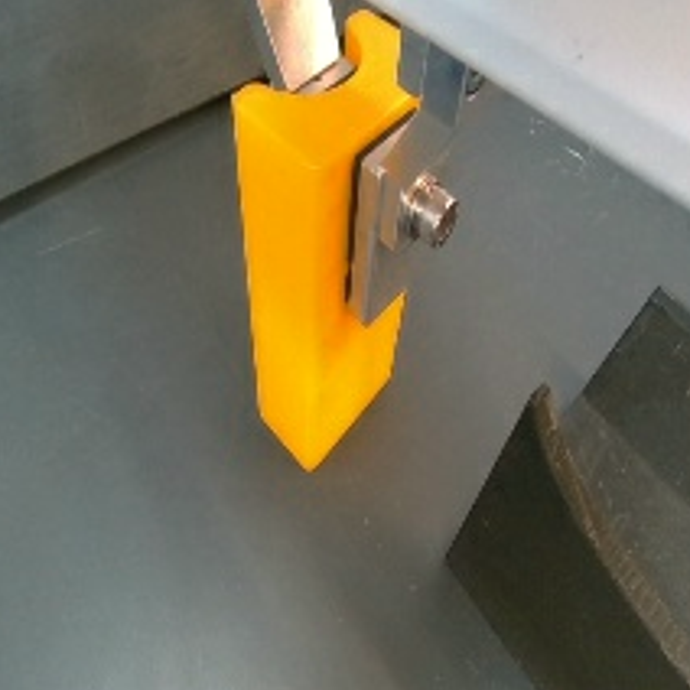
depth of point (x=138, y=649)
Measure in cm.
15.1
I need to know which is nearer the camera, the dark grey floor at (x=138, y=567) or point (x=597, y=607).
point (x=597, y=607)
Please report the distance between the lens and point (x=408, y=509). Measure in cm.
18.2
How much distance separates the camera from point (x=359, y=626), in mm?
162
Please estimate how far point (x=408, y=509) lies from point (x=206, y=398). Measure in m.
0.082
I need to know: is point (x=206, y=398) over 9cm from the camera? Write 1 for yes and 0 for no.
1
